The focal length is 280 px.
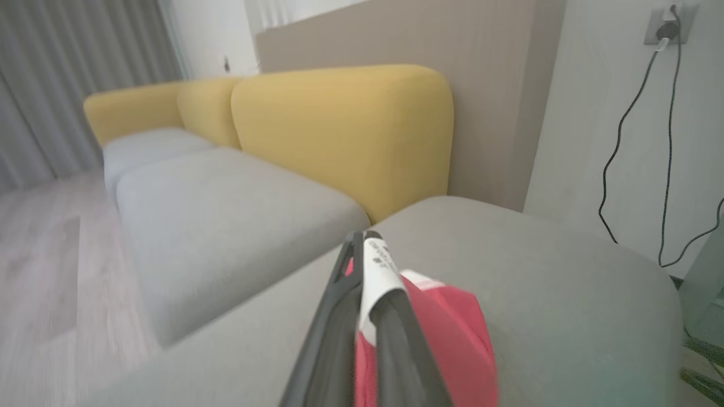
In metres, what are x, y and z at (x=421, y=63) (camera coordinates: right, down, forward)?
(0.195, -0.500, 0.897)

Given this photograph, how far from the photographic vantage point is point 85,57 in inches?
95.93

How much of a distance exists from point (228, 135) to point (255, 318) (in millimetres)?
1437

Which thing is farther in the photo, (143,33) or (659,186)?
(143,33)

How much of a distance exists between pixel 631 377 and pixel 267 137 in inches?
51.57

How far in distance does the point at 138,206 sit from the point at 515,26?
121.5 cm

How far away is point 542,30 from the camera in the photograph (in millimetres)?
699

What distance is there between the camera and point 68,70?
93.86 inches

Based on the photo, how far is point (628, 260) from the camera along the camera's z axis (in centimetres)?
47.2

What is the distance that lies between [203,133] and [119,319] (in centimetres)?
137.2

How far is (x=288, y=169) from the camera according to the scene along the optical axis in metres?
1.199

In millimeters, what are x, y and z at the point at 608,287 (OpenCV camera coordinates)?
(386, 112, 419)

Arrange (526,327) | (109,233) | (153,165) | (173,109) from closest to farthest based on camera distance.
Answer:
(526,327), (153,165), (109,233), (173,109)

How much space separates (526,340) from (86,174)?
3629 mm

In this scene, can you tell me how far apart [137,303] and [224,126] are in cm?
100.0

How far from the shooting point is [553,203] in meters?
1.006

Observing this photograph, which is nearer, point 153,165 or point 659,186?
point 659,186

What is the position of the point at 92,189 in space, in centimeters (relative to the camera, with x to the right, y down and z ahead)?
(-217.7, -21.8, 214.7)

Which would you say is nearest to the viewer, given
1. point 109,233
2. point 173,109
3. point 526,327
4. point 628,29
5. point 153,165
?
point 526,327

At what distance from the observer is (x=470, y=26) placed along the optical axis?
751 mm

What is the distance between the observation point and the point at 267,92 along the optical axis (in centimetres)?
113.7

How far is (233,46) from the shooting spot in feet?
5.970

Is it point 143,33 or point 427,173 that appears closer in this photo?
point 427,173
